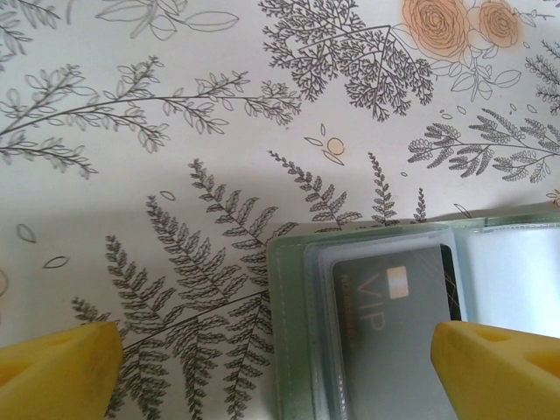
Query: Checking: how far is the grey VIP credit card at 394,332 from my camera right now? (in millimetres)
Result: 119 millimetres
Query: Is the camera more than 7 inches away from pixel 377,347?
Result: no
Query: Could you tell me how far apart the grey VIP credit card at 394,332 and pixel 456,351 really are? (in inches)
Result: 1.4 inches
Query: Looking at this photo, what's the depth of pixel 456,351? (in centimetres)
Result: 8.5 centimetres
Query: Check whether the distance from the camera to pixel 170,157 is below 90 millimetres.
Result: no
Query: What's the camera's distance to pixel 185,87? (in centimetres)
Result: 12.4 centimetres
